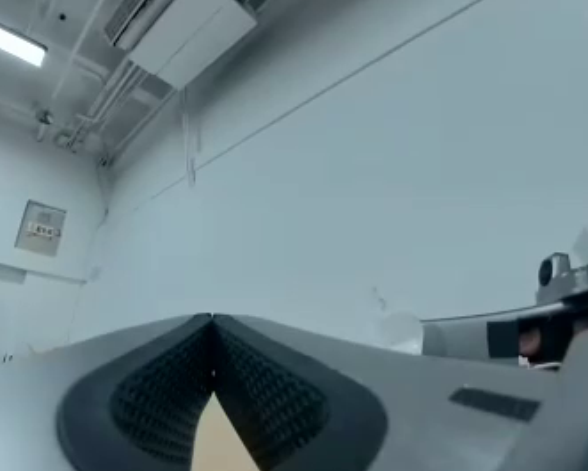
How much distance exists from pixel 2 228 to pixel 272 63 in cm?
299.1

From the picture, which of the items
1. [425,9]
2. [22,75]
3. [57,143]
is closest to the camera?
[425,9]

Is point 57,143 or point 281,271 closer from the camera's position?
point 281,271

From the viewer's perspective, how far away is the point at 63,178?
2277mm

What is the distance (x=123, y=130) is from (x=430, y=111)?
3021mm

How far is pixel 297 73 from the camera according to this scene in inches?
57.20

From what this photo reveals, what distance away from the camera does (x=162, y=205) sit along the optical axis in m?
1.923

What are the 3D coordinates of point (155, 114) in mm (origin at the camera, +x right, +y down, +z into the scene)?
(-1340, -1196, 2229)

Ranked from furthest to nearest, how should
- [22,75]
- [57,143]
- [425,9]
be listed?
[57,143] > [22,75] > [425,9]

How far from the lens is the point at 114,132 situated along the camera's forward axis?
2.488 m

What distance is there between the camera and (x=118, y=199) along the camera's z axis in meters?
2.477

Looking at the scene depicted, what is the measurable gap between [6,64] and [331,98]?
3061mm

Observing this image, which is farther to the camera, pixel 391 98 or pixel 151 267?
pixel 151 267

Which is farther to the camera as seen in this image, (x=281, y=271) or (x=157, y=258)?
(x=157, y=258)

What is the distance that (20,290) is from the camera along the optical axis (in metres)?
1.812

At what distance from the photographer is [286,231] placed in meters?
1.277

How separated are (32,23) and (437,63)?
3010mm

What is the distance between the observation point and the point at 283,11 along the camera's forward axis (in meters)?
1.654

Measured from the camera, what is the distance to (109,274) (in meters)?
2.194

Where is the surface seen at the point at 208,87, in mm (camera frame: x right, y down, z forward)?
(-685, -1268, 1994)

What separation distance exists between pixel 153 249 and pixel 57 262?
1.451 m

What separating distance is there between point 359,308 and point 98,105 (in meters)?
2.791

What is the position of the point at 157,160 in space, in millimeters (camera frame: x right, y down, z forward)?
(-1233, -669, 2159)
